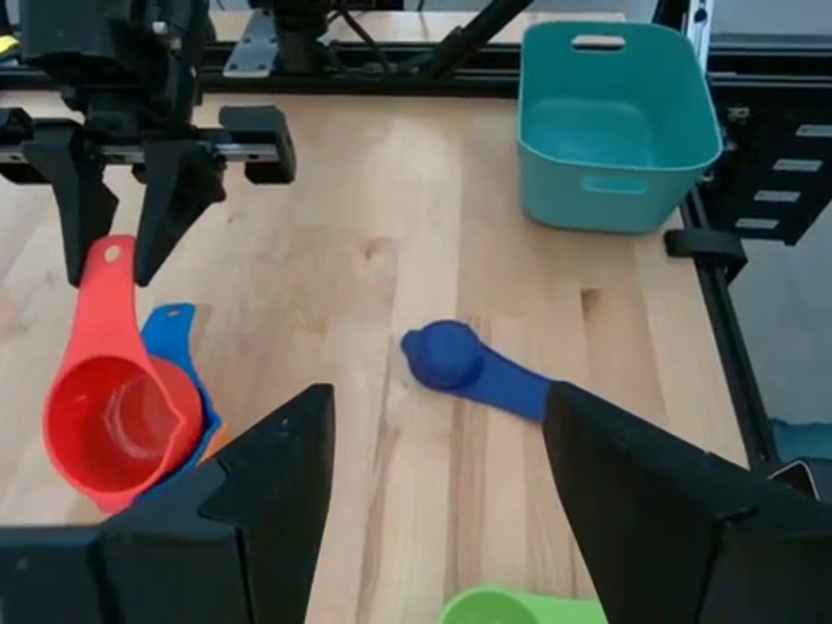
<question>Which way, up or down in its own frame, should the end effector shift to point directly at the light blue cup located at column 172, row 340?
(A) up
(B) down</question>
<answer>B</answer>
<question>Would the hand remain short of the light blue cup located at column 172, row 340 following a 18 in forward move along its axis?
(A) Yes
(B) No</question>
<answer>B</answer>
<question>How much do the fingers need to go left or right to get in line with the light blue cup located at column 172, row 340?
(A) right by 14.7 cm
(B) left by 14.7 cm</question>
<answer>B</answer>
